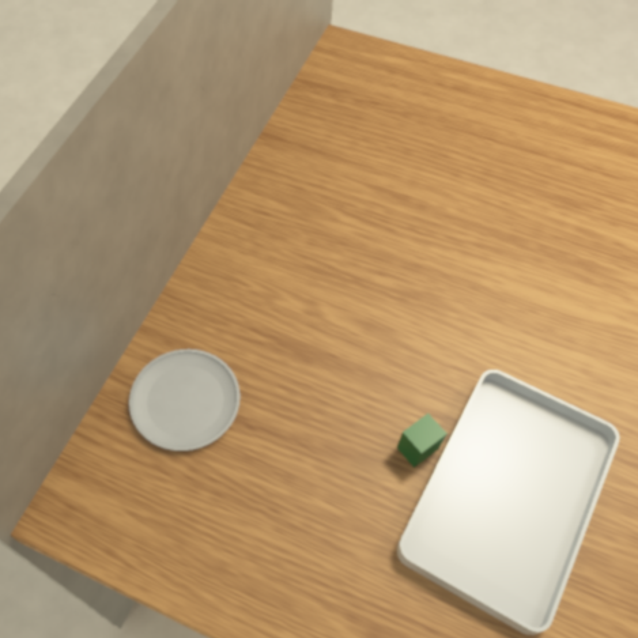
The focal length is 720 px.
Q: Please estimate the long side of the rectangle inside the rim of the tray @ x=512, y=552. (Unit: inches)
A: 10.3 in
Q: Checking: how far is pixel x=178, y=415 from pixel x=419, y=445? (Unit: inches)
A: 11.7 in
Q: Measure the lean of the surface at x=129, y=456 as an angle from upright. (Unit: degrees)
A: 90 degrees
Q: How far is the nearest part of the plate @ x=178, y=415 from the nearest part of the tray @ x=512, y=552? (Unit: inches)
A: 9.4 in
